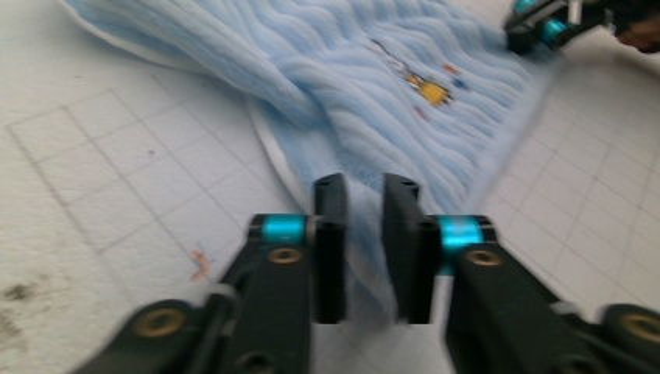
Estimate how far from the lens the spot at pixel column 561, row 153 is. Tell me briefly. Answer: The distance between the lens and the spot at pixel column 561, row 153 is 19.3 centimetres.
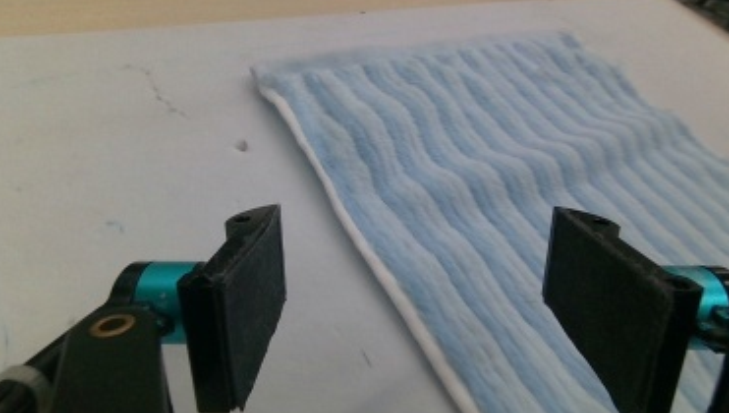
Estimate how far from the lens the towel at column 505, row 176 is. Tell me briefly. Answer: The distance between the lens and the towel at column 505, row 176 is 21.3 centimetres.
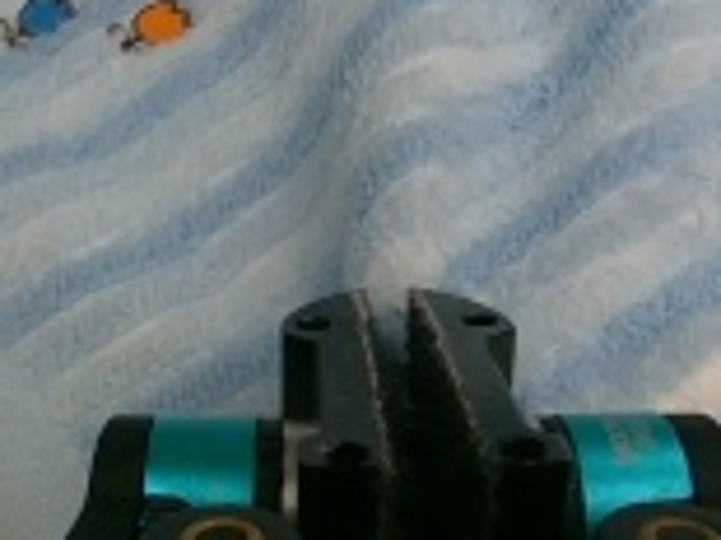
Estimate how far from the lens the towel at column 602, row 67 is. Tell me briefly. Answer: The distance between the lens and the towel at column 602, row 67 is 14.0 centimetres.
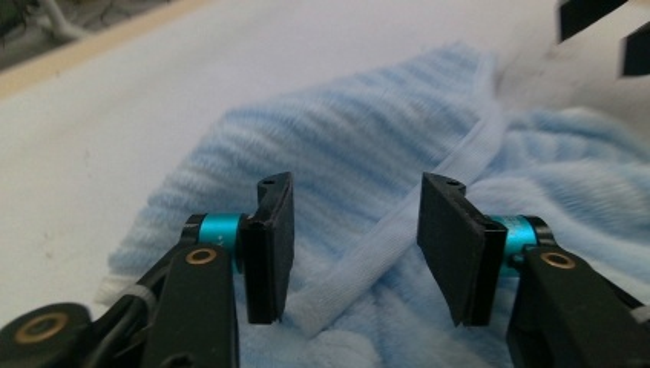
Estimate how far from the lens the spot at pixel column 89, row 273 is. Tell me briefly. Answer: The distance between the lens and the spot at pixel column 89, row 273 is 13.9 centimetres.
